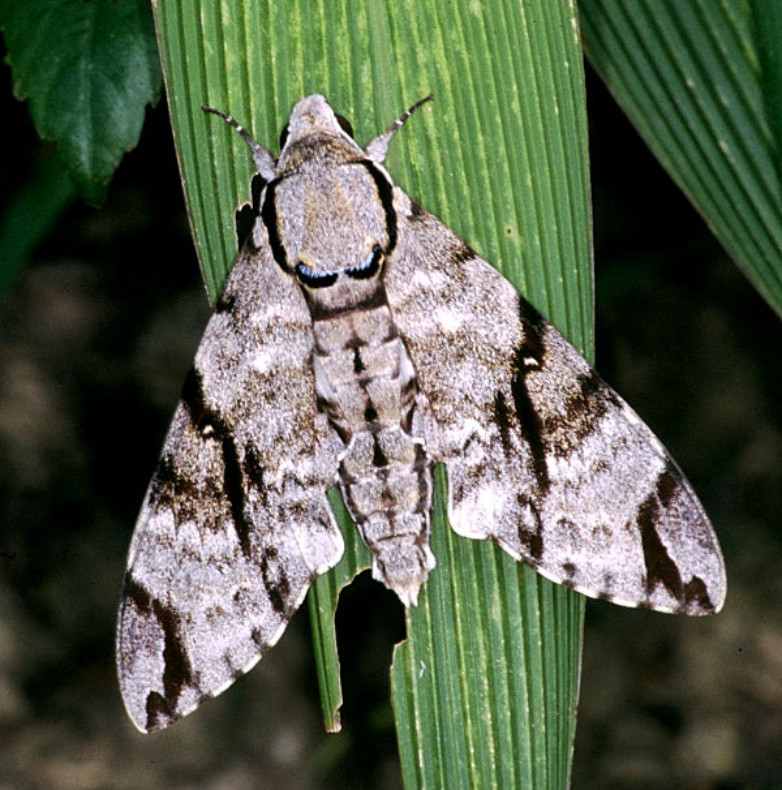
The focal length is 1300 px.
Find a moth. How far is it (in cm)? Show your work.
Position in the image: (373, 424)
Edge pixels: (159, 466), (618, 398)
Apparent size = sqrt((618 - 159)**2 + (466 - 398)**2) = 464 px
Real size ~ 4.8 cm
Distance from the camera = focal length * real size / apparent size = 1300 * 4.8 / 464 = 13.4 cm
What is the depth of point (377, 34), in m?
0.13
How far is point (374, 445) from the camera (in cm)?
13.5
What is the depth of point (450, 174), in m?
0.13
